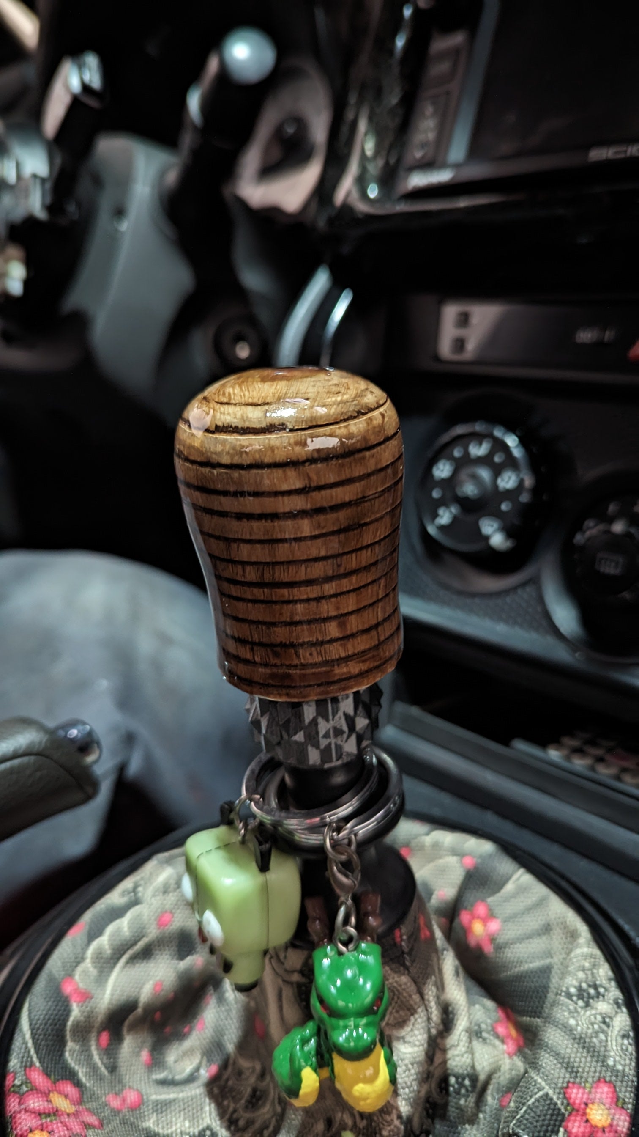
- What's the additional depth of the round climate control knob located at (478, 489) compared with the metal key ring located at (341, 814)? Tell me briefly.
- Approximately 5.0 inches.
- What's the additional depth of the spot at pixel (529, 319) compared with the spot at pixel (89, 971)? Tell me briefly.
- Approximately 2.5 inches.
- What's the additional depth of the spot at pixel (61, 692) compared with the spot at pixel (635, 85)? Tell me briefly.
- Approximately 5.6 inches.
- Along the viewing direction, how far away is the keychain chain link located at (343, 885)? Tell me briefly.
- 8.1 inches from the camera.
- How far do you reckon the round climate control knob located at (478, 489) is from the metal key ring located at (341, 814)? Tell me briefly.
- It's about 6.4 inches.
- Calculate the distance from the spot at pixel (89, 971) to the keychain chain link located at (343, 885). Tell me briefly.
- Estimated: 4.2 inches.
